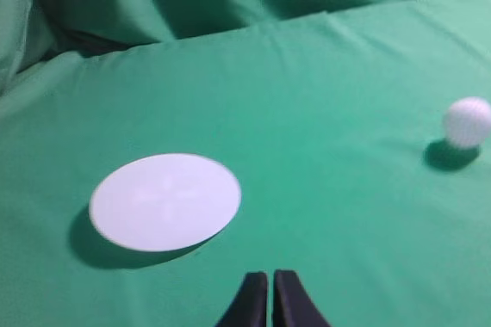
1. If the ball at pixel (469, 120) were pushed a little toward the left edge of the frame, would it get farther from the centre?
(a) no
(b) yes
(a) no
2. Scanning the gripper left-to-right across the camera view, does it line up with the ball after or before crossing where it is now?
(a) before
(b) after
(b) after
